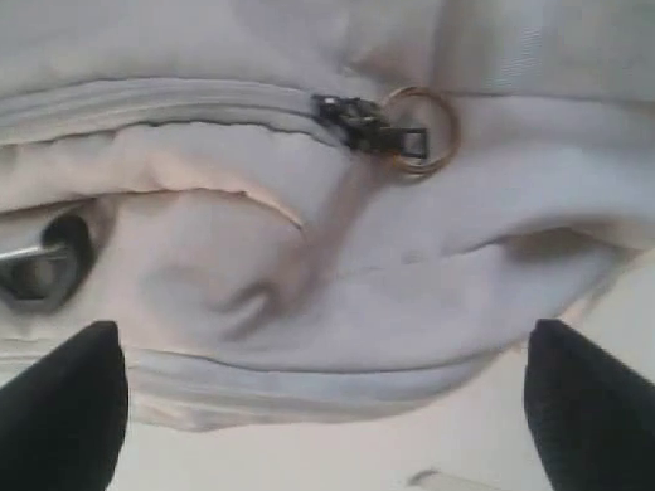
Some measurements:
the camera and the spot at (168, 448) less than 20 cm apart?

no

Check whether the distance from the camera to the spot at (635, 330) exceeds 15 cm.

yes

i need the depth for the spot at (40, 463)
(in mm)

89 mm

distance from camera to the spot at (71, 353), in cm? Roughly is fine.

10 cm

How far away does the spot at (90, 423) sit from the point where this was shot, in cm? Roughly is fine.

10 cm

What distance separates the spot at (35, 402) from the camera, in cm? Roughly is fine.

9 cm

